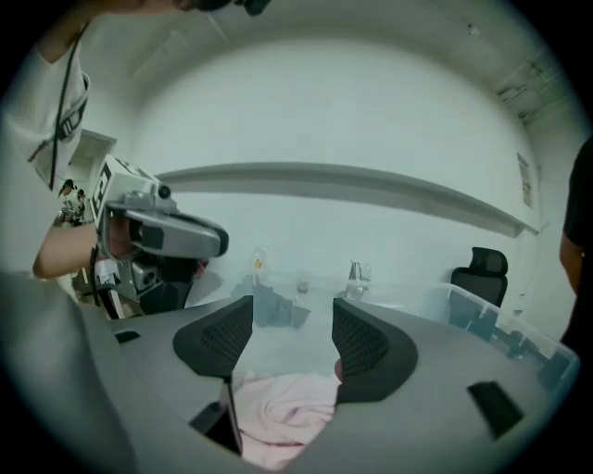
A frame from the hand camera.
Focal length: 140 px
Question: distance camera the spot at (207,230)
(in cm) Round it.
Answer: Roughly 11 cm from the viewpoint.

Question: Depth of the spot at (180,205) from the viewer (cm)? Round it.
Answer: Looks like 105 cm.

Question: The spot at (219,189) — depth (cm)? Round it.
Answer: 96 cm from the camera.

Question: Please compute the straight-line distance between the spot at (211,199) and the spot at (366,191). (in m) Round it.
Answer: I get 1.10 m.

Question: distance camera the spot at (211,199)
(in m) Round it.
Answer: About 0.98 m from the camera.

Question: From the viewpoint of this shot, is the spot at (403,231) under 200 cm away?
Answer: Yes.

